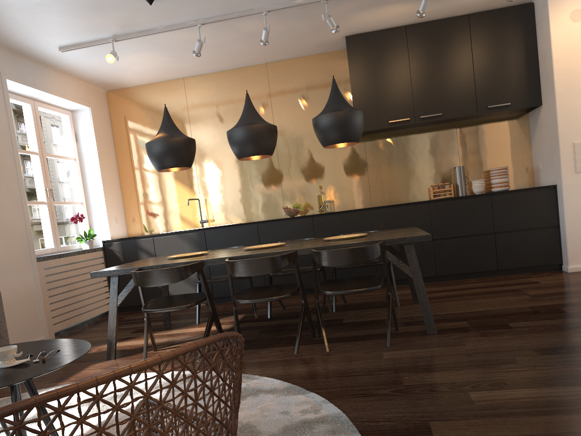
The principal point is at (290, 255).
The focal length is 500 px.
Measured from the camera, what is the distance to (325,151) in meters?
6.14

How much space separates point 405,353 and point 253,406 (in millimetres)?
1066

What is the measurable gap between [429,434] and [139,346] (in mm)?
2826

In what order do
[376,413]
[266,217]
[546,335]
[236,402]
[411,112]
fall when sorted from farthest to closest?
[266,217]
[411,112]
[546,335]
[376,413]
[236,402]

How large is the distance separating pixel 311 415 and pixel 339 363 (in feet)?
2.58

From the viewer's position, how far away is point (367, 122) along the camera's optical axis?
219 inches

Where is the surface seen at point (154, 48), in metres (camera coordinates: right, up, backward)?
(-1.41, 2.14, -5.18)

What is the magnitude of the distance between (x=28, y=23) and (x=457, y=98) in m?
4.19

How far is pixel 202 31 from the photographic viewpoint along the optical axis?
16.0 feet

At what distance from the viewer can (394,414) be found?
2211mm

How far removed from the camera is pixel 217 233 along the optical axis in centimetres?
573

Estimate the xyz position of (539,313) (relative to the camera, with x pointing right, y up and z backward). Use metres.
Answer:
(1.79, -0.41, -3.60)

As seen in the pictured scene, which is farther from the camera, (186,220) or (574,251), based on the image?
(186,220)

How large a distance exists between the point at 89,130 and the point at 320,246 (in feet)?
13.1

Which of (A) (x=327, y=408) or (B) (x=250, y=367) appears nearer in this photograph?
(A) (x=327, y=408)

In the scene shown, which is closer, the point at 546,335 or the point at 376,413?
the point at 376,413

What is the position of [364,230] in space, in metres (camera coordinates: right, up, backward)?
(0.81, 0.28, -5.46)

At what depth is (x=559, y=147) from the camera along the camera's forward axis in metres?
4.95

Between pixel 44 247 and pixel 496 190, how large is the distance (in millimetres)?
47895

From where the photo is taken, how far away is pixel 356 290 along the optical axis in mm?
3246

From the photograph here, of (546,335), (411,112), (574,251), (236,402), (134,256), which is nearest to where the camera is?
(236,402)

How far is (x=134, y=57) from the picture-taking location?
17.6 feet

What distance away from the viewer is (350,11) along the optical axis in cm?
484
